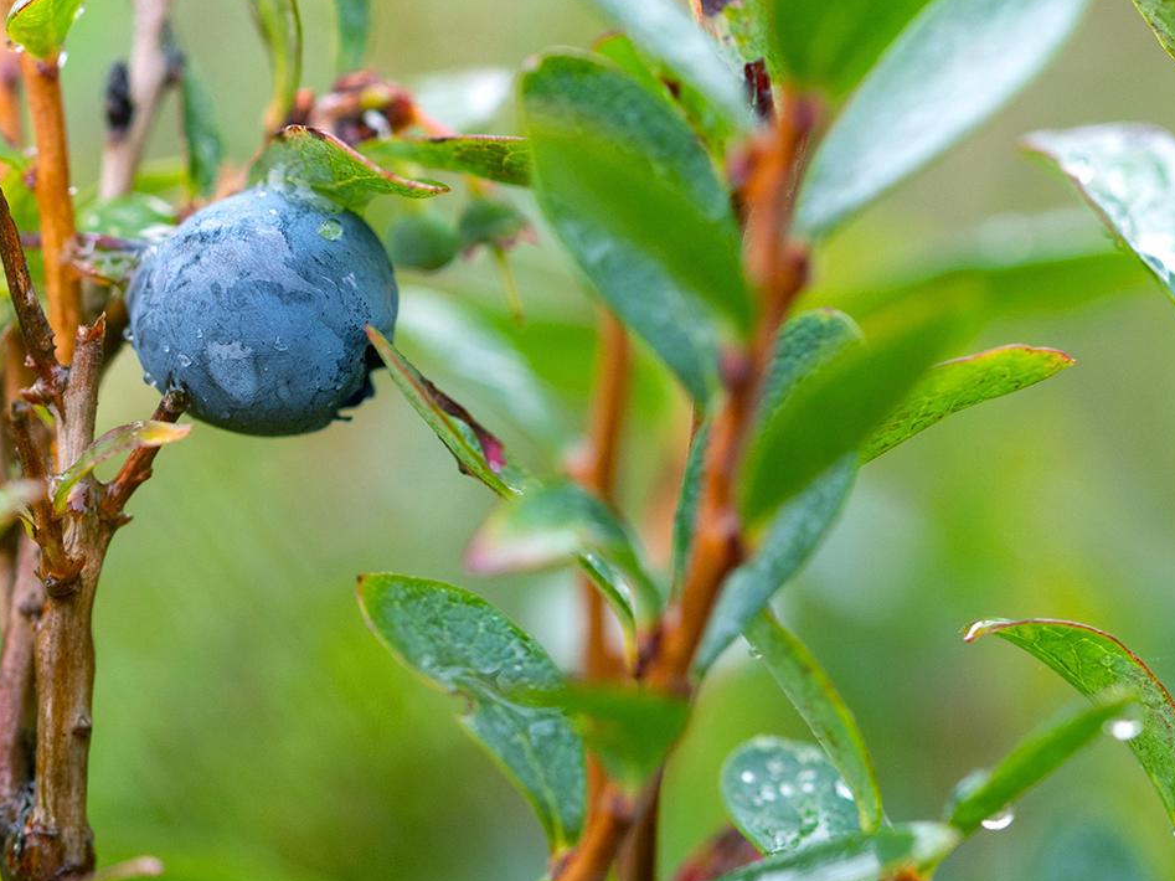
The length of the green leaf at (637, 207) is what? ~11 mm
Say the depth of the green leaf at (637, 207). ~71 mm
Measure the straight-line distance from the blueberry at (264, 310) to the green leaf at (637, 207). ~23 mm
